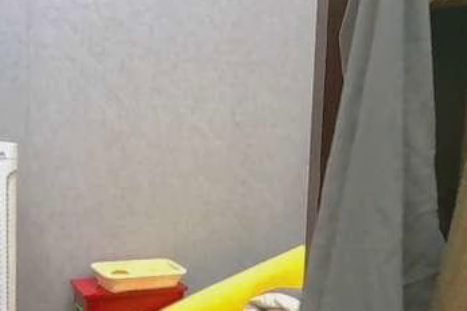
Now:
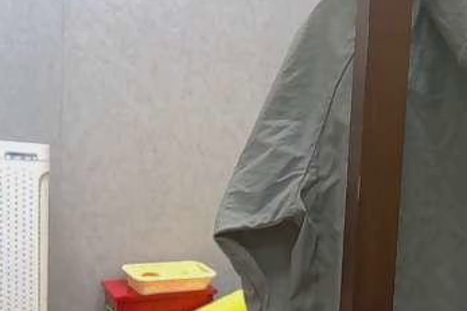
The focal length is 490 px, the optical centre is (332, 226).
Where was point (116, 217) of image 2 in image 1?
[85, 215]
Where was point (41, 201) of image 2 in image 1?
[7, 199]
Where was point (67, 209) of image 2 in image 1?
[36, 207]
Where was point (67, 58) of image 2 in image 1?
[34, 57]
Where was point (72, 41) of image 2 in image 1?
[38, 39]
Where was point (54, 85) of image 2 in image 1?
[20, 84]
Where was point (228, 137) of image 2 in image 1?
[198, 136]
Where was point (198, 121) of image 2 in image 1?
[168, 120]
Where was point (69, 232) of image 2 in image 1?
[37, 230]
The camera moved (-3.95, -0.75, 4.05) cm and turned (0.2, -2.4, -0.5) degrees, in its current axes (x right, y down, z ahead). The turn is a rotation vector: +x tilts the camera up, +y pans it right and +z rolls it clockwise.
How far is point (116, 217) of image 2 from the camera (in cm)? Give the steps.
Same point in image 1: (85, 215)
Lens distortion: small
Without the rotation = (85, 215) rotated by (-0.2, 2.4, 0.5) degrees = (110, 215)
Shift in x = 110 - 116 = -6 px, too small to triangulate
Estimated depth ≈ 168.5 cm
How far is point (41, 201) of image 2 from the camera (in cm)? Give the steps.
Same point in image 1: (7, 199)
Lens distortion: small
Without the rotation = (7, 199) rotated by (-0.2, 2.4, 0.5) degrees = (36, 199)
Shift in x = 36 - 41 = -5 px, too small to triangulate
Estimated depth ≈ 134.9 cm
